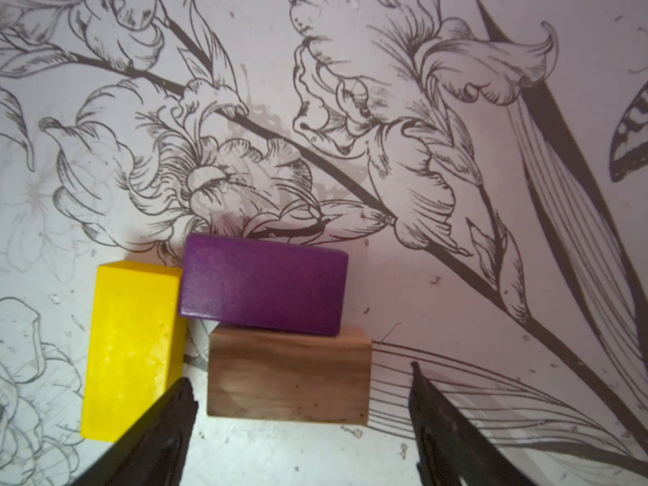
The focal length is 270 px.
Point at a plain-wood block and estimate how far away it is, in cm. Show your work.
Location: (278, 375)
Opposite edges: (208, 368), (370, 376)
Size in pixels = √((370 − 208)² + (376 − 368)²) = 162 px
Physical size ≈ 6.0 cm
Distance = focal length × physical size ÷ size in pixels = 270 × 6.0 ÷ 162 = 10.0 cm
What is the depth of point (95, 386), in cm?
10.0
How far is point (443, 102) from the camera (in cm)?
11.1
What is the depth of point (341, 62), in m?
0.111
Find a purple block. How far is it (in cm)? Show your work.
Location: (254, 284)
Opposite edges: (182, 275), (343, 294)
Size in pixels = √((343 − 182)² + (294 − 275)²) = 162 px
Physical size ≈ 5.9 cm
Distance = focal length × physical size ÷ size in pixels = 270 × 5.9 ÷ 162 = 9.8 cm
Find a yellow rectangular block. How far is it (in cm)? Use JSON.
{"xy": [137, 325], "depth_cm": 10.0}
